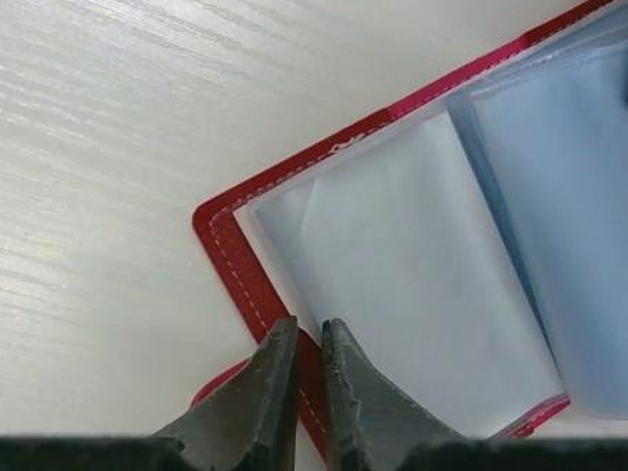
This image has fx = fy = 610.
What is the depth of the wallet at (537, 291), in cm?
16.5
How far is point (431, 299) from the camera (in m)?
0.161
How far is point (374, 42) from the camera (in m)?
0.160
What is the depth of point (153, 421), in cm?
15.6
